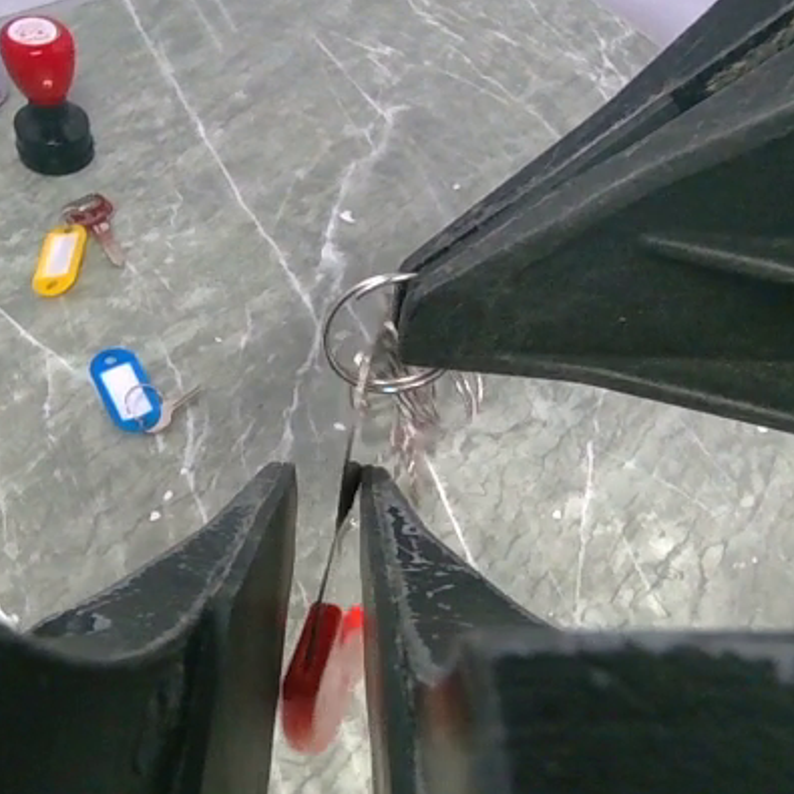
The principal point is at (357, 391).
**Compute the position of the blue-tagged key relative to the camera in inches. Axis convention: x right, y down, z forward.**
-4.0, 0.2, 14.0

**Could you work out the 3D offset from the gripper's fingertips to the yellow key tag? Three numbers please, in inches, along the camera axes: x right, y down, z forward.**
-5.9, -3.8, 9.9

